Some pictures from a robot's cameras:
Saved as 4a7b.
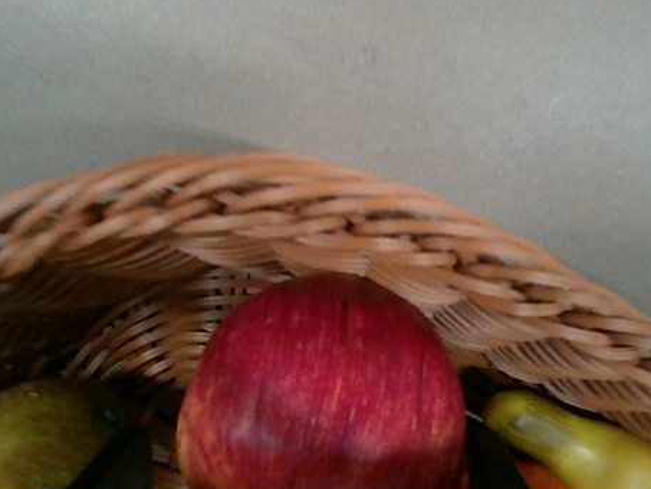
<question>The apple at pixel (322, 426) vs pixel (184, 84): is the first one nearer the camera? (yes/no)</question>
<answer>Yes.</answer>
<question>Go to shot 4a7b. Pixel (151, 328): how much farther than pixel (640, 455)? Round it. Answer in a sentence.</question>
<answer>The additional distance from the camera to pixel (151, 328), beyond pixel (640, 455), is 0.04 meters.</answer>
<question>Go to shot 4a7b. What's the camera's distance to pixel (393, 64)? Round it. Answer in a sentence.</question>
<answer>In camera coordinates, pixel (393, 64) has a depth of 0.17 meters.</answer>
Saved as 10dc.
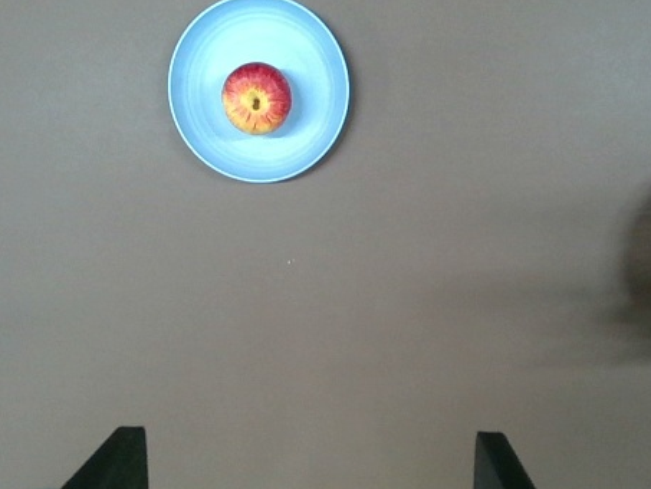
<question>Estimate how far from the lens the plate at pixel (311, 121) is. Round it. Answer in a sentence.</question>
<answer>The plate at pixel (311, 121) appears at a camera distance of 0.62 meters.</answer>
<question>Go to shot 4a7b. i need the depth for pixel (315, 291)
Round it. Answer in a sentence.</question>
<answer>The distance between the camera and pixel (315, 291) comes out to 0.13 meters.</answer>
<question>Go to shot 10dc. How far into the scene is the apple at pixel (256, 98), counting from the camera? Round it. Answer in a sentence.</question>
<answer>The z-distance from the camera to the apple at pixel (256, 98) is 0.57 meters.</answer>
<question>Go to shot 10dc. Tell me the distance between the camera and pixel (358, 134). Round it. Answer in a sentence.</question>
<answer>Pixel (358, 134) lies at roughly 0.63 meters from the camera.</answer>
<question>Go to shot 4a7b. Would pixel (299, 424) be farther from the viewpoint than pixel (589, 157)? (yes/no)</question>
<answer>No.</answer>
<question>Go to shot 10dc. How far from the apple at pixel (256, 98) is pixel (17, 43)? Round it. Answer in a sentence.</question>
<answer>Taking depth into account, pixel (17, 43) and the apple at pixel (256, 98) are 0.30 meters apart.</answer>
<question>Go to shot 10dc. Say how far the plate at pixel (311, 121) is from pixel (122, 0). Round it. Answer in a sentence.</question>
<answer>A straight line from the plate at pixel (311, 121) to pixel (122, 0) would be 0.25 meters long.</answer>
